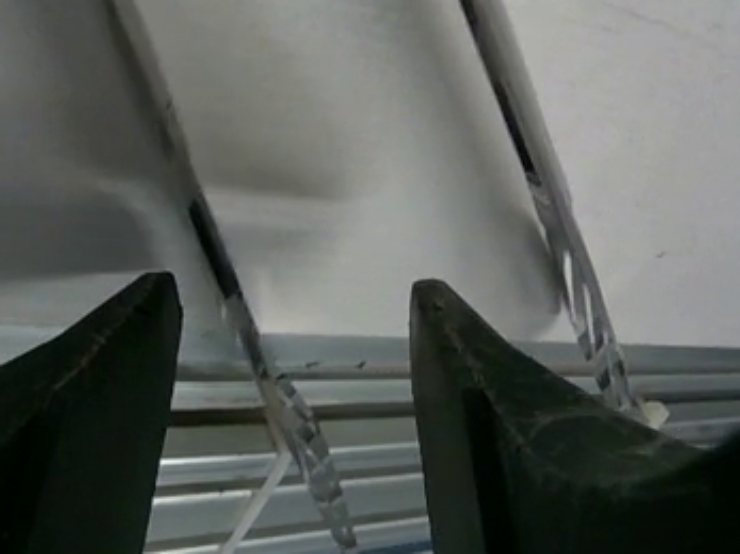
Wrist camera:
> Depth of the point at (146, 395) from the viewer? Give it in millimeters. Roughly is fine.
125
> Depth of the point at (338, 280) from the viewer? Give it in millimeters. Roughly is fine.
184
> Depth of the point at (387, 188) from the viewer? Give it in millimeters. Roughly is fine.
169
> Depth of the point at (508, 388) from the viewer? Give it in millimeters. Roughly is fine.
94
